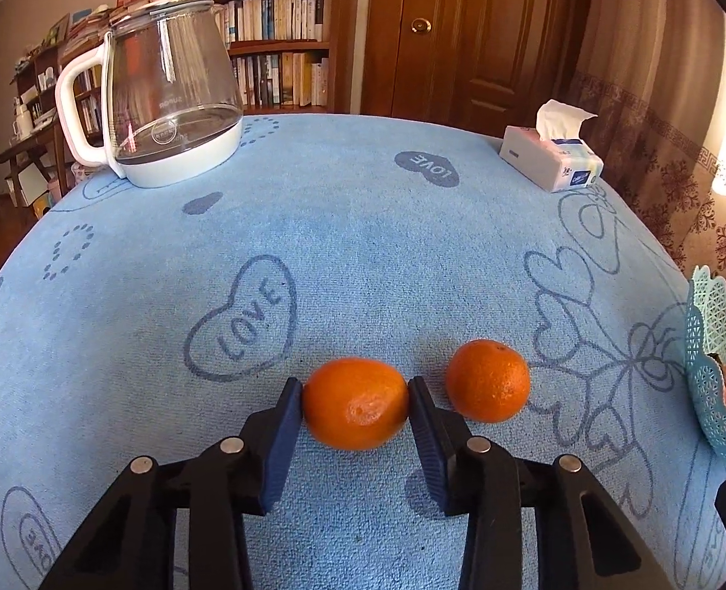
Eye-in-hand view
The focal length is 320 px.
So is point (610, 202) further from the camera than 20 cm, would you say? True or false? true
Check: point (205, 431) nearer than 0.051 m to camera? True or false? false
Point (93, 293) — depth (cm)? Close to 15.2 cm.
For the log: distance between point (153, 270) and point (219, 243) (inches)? About 2.0 in.
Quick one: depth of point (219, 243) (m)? It's roughly 0.192 m from the lens.
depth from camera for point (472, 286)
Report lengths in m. Somewhere near 0.186 m.
